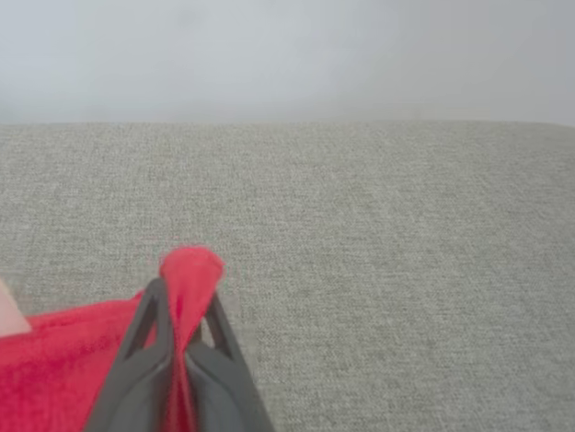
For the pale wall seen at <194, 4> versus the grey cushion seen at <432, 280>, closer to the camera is the grey cushion.
